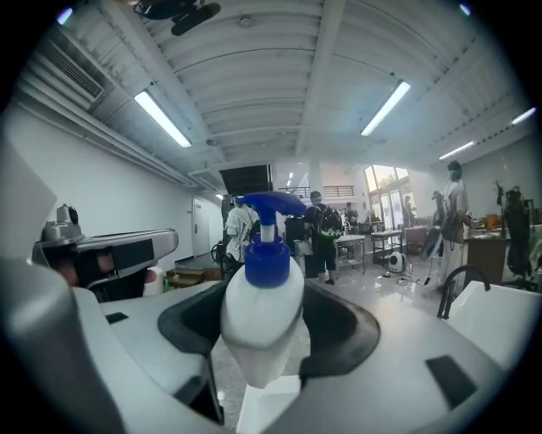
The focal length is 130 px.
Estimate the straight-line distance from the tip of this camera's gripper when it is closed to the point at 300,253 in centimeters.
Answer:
206.6

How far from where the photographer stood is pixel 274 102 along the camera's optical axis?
1457 millimetres

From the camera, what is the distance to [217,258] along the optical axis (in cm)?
326.2

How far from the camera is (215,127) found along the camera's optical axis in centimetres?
179.7

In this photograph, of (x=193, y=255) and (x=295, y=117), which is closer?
(x=295, y=117)

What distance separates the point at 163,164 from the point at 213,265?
2.493 m

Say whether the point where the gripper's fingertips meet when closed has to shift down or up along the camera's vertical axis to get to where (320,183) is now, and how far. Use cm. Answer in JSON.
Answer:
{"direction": "up", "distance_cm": 80.3}

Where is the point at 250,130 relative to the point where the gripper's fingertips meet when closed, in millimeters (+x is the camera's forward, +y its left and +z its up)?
(1649, 303, 1438)

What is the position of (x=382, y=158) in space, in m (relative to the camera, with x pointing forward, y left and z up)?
(2.613, -3.049, 1.643)

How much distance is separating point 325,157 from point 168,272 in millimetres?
4447

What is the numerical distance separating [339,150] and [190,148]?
3.316 metres

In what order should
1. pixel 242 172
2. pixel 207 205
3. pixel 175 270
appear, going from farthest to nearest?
pixel 207 205 > pixel 242 172 > pixel 175 270

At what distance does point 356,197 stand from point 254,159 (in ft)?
14.290

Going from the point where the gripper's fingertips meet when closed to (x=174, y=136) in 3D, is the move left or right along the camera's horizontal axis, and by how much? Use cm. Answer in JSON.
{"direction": "left", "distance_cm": 135.8}

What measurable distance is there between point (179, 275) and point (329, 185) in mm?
5627

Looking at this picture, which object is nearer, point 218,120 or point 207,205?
point 218,120

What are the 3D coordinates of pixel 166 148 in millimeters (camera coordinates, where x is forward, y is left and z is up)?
(1980, 2104, 1418)

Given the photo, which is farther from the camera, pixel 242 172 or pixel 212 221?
pixel 212 221

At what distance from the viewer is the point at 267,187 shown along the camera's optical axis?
11.249ft

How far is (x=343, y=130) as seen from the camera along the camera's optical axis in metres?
1.954

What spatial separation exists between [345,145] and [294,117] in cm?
146.8

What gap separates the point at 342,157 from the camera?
8.679 feet

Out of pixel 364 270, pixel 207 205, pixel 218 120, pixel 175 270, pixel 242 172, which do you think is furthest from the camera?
pixel 207 205

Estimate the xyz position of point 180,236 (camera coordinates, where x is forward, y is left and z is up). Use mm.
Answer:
(3082, 2452, -482)

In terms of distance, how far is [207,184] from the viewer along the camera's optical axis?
342.8cm

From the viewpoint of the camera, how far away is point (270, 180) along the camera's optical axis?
11.228ft

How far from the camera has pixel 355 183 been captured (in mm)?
4659
